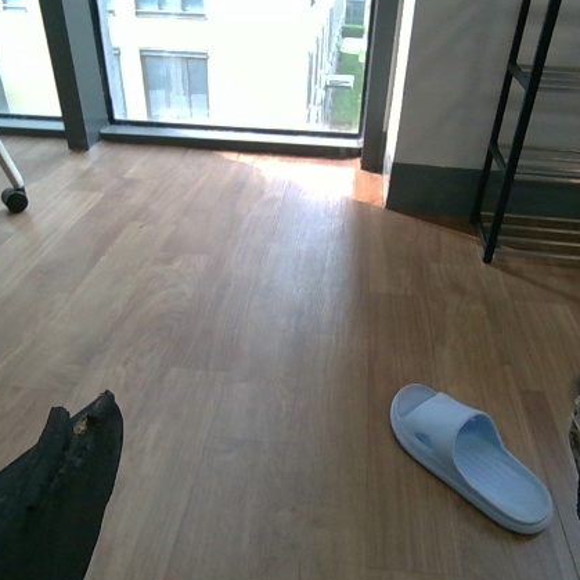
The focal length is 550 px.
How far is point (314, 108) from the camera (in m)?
1.73
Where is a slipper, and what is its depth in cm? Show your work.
Pixel: (445, 433)
Opposite edges: (396, 394), (551, 515)
Apparent span = √((551 − 396)² + (515 − 394)²) = 197 px
Physical span ≈ 23.8 cm
Depth = focal length × physical span ÷ apparent span = 550 × 23.8 ÷ 197 = 66.4 cm
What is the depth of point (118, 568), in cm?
59.1
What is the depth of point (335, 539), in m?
0.62
